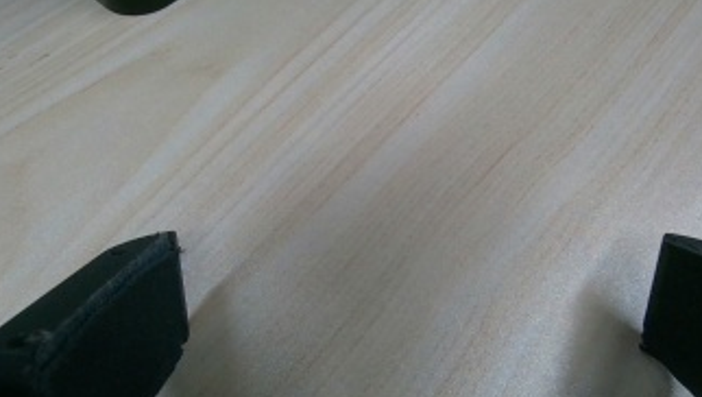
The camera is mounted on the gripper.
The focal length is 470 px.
Please compute the straight-line distance between the spot at pixel (x=482, y=79) and the spot at pixel (x=482, y=297).
A. 100 millimetres B. 62 millimetres C. 161 millimetres
B. 62 millimetres
Work out how far the spot at pixel (x=332, y=86) is from the camera's viewpoint.
A. 84 millimetres B. 205 millimetres C. 131 millimetres
C. 131 millimetres
The spot at pixel (x=317, y=49) — depth?
A. 289 millimetres B. 138 millimetres C. 66 millimetres D. 31 millimetres
B. 138 millimetres
Compute the depth of the spot at pixel (x=557, y=92) in camera coordinates.
A. 30 millimetres B. 62 millimetres C. 265 millimetres D. 128 millimetres
D. 128 millimetres
Tell me the distance from the viewpoint to the spot at pixel (x=92, y=20).
A. 67 millimetres B. 145 millimetres C. 316 millimetres
B. 145 millimetres
